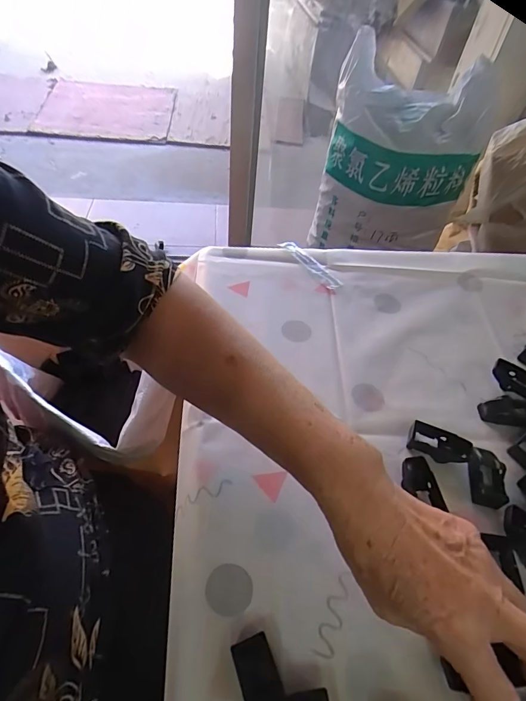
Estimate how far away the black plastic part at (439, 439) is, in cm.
34.4
